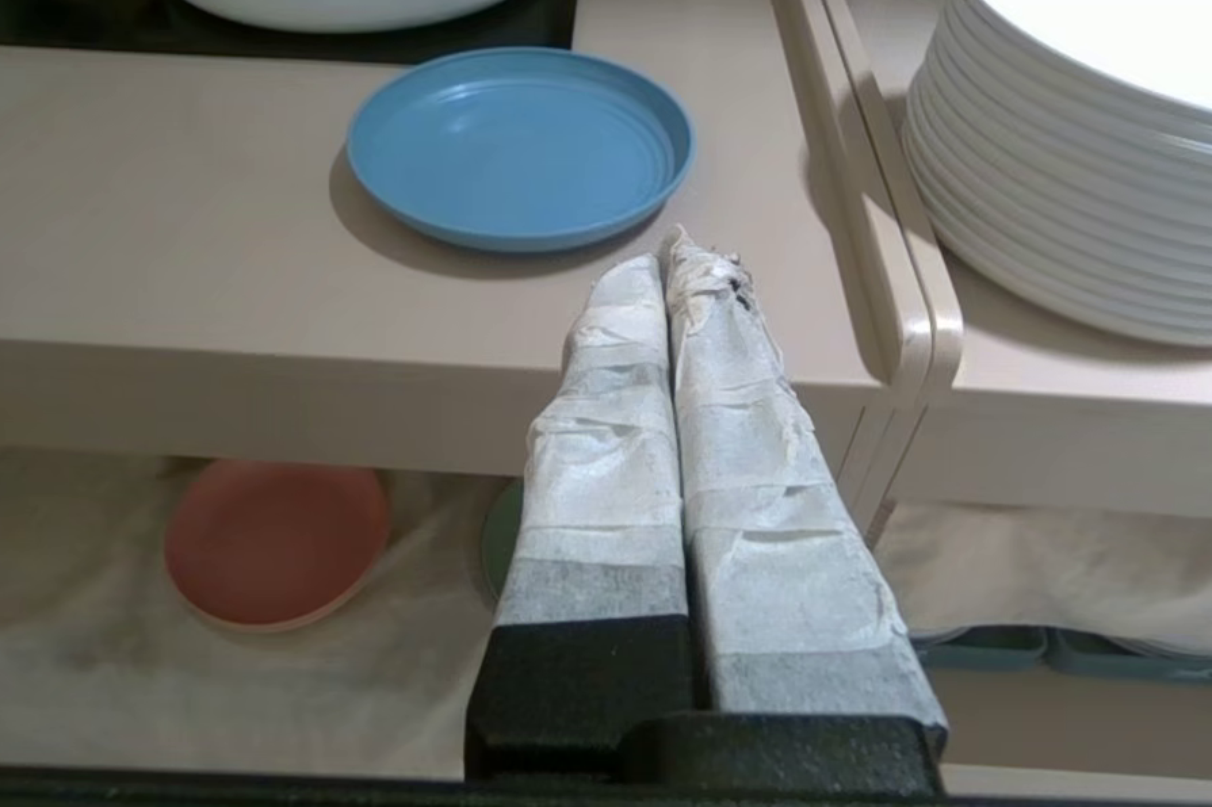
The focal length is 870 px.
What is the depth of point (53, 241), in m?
0.44
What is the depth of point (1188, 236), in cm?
37.4
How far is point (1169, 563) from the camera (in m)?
0.67
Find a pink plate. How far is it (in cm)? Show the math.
Pixel: (275, 540)
Edges: (166, 539), (383, 551)
Size in pixels = sqrt((383 - 166)^2 + (551 - 539)^2) = 217 px
True size: about 19.2 cm
Depth = focal length * true size / size in pixels = 870 * 19.2 / 217 = 77.0 cm
